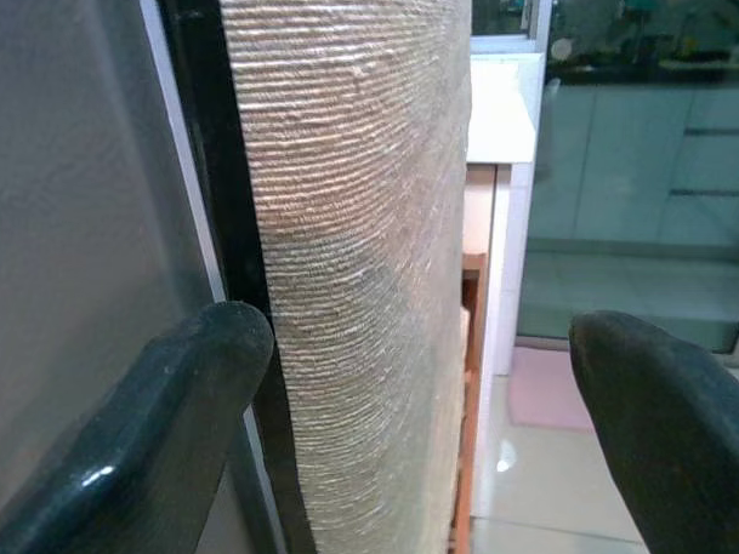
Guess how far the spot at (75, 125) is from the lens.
0.099 meters
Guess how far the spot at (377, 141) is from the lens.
0.105 meters
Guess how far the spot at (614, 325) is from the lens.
0.088 meters
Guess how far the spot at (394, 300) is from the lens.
0.128 meters
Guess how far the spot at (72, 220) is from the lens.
0.105 meters
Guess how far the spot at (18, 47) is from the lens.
0.091 meters
